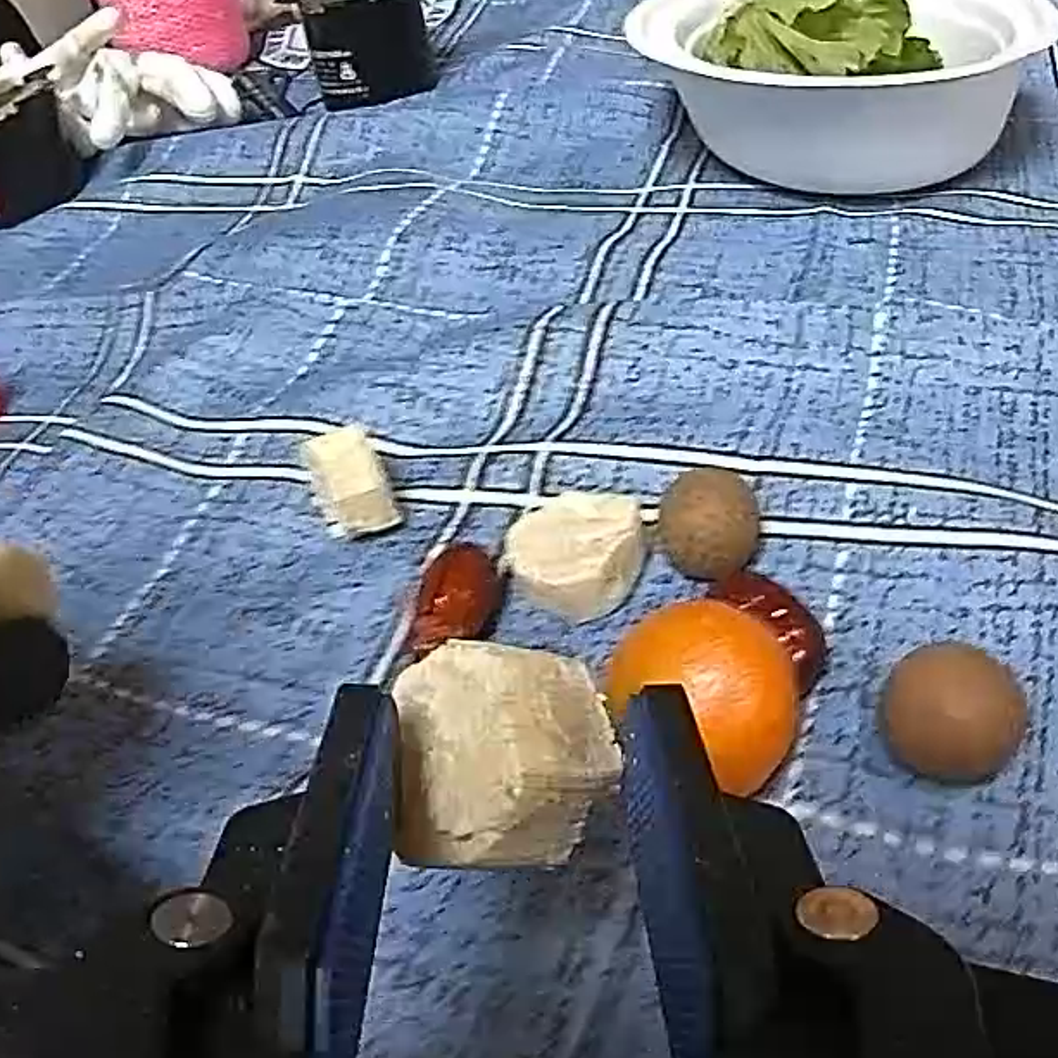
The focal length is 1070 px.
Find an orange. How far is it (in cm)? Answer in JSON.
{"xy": [718, 654], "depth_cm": 16.3}
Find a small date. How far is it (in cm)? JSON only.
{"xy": [459, 592], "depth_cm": 20.8}
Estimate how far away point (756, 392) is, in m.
0.26
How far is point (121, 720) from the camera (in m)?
0.21
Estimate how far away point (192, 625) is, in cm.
23.2
